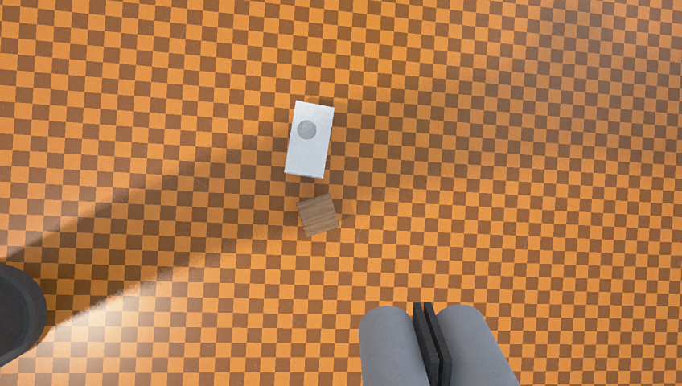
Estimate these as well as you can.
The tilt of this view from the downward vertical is 8°.
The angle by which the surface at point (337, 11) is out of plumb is 90°.
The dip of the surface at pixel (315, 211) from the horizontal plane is 0°.
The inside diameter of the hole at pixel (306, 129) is 18 millimetres.
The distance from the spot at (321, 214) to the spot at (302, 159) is 53 millimetres.
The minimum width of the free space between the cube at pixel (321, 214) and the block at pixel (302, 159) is 15 millimetres.
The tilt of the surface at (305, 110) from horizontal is 0°.
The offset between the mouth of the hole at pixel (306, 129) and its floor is 7 millimetres.
